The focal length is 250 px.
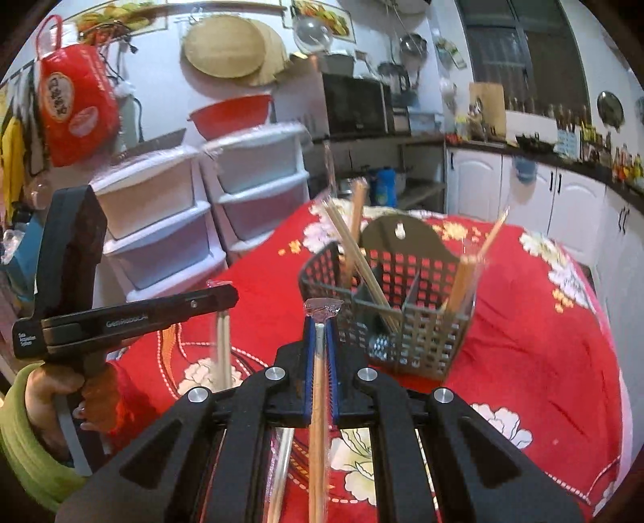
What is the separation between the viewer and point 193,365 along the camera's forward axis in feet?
0.970

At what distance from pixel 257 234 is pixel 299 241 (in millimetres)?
270

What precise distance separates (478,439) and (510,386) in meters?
0.245

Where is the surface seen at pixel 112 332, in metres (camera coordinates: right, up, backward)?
(-0.110, -0.036, -0.093)

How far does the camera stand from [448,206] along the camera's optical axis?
5.483 ft

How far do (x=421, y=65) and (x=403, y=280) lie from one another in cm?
207.7

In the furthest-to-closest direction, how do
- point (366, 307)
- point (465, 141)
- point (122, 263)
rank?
point (465, 141)
point (122, 263)
point (366, 307)

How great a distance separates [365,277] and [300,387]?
7.19 inches

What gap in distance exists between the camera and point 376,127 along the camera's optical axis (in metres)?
0.965

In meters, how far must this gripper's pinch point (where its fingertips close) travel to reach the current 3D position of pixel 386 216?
0.165

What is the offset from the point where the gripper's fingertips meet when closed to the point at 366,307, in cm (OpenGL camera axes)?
(4.4, -0.5, -10.0)

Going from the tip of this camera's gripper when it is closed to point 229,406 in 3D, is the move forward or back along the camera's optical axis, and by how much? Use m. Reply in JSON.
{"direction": "back", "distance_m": 0.063}

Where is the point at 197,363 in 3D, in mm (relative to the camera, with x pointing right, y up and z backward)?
(-173, -141, -299)

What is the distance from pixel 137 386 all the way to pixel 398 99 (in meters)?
1.467

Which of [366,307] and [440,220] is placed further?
[440,220]

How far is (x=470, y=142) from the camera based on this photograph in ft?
4.307

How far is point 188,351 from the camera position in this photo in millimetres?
320

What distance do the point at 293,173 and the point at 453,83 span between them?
1753mm

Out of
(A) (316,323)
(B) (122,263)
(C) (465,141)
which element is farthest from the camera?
(C) (465,141)

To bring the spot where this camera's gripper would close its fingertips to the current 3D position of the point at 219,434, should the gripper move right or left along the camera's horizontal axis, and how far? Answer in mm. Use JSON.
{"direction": "left", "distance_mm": 33}

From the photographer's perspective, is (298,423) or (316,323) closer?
(298,423)

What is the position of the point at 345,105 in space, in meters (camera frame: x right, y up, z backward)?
(0.099, 0.610, -0.804)

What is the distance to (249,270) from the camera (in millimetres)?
502

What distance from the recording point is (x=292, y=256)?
0.528 meters

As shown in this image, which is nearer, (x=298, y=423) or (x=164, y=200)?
(x=298, y=423)

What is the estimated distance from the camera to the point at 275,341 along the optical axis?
1.069 feet

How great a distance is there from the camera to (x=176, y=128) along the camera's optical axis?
72.8cm
